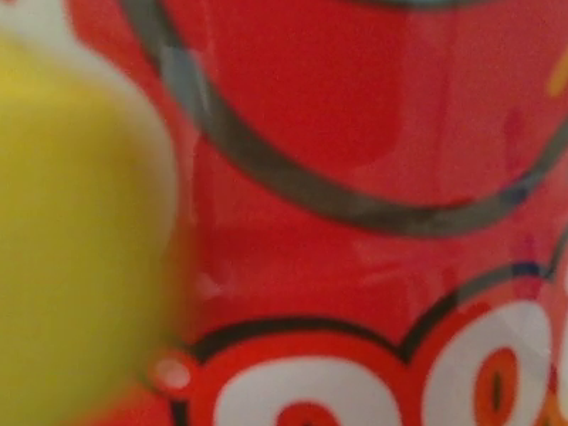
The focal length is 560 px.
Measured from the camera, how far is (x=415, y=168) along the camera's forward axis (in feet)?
0.167

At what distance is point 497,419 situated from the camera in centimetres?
5.7

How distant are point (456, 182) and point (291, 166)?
0.016 metres

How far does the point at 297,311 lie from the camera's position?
52 mm

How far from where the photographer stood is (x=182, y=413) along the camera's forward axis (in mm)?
52

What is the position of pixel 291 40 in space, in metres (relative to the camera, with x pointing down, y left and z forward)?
(-0.014, -0.001, 0.047)

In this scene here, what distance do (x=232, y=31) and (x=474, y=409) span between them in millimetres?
43

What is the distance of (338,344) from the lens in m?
0.052

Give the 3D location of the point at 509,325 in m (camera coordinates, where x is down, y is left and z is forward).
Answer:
(0.012, -0.023, 0.056)

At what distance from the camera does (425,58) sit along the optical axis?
0.160 feet

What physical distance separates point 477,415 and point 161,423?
3.1 centimetres

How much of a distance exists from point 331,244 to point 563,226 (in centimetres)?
2.6

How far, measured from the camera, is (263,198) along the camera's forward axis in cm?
5.1

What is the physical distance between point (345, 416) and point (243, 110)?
0.030m

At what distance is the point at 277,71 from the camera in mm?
47

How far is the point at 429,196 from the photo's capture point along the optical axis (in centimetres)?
5.2

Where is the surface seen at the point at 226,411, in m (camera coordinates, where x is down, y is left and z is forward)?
(0.018, 0.005, 0.052)
